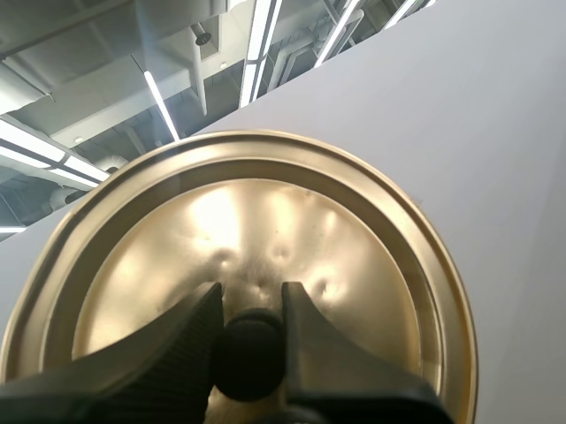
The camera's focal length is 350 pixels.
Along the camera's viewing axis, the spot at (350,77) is 24.2 cm out.
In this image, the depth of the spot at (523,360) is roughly 27.1 cm.
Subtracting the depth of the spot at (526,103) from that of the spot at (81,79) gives 10.9 cm.
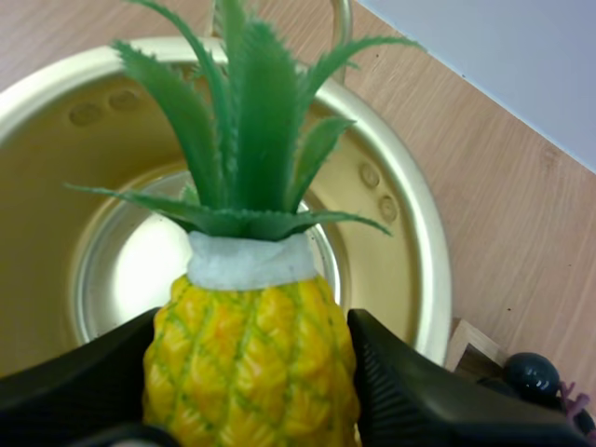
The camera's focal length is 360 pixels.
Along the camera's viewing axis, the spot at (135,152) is 16.1 cm out.
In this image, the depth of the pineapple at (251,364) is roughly 7.3 cm.
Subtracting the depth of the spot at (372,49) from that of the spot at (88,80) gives -11.7 cm.
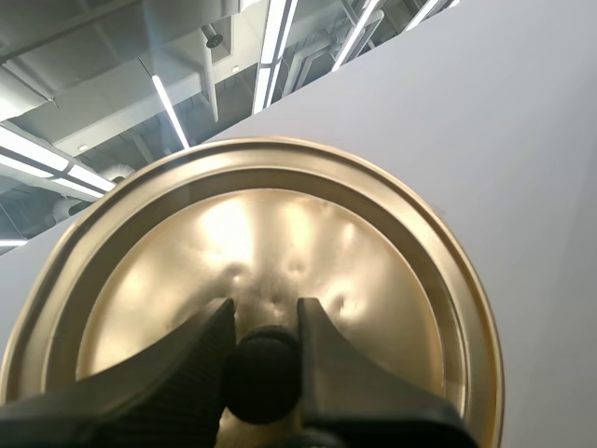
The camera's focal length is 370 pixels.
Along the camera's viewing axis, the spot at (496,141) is 26.4 cm out.
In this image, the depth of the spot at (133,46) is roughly 36.9 cm.
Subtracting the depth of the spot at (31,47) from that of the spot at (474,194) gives -7.8 cm.
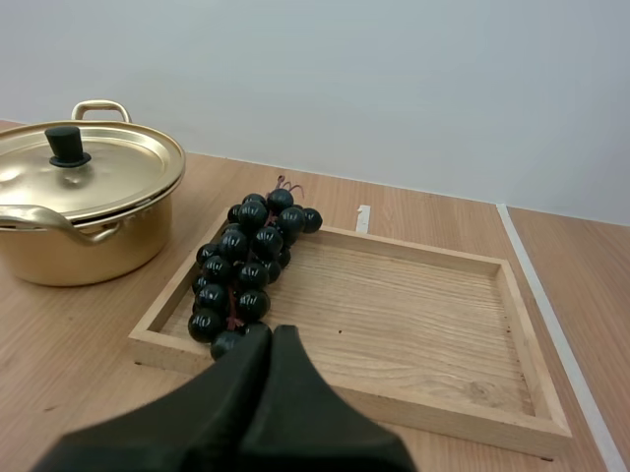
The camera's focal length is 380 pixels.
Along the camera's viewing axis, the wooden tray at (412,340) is 27.4 cm out.
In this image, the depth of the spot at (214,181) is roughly 45.2 cm.
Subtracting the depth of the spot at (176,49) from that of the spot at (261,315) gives -19.0 cm.
